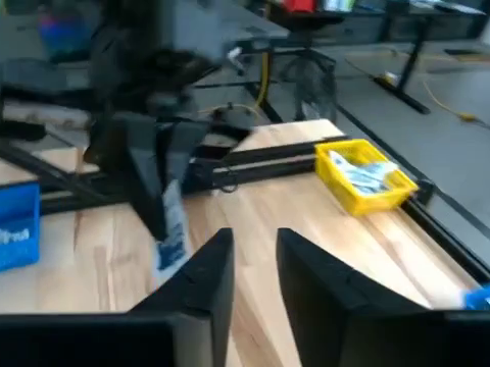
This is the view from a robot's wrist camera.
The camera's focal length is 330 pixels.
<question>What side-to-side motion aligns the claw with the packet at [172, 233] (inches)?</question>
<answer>left: 1.7in</answer>
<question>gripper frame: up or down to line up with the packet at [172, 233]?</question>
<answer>down</answer>
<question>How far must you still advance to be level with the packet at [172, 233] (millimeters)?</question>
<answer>approx. 79mm</answer>
